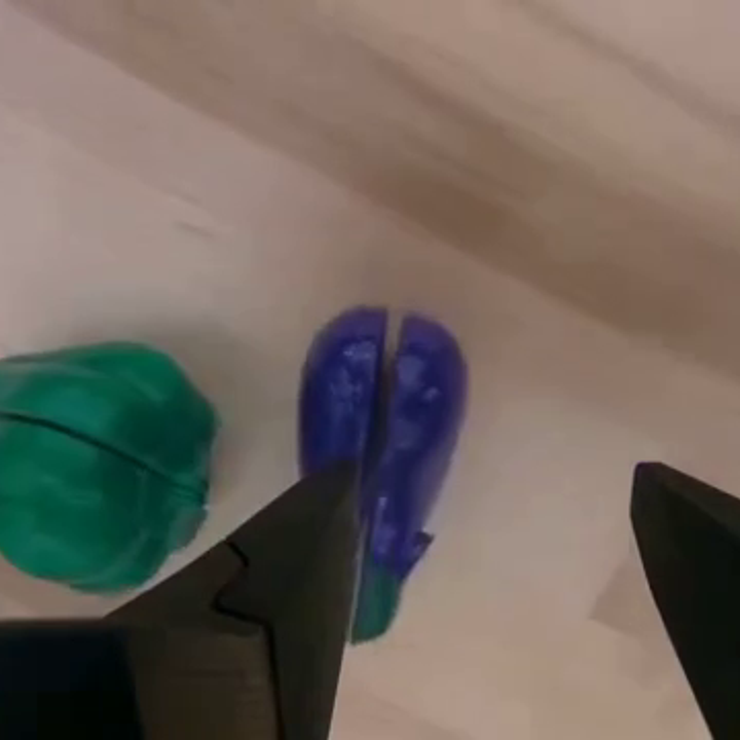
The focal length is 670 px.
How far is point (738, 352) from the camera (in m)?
0.151
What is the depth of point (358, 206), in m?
0.145
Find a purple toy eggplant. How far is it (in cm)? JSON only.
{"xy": [379, 418], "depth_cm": 12.3}
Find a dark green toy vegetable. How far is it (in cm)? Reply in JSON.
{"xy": [72, 449], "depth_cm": 11.5}
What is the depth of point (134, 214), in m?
0.147
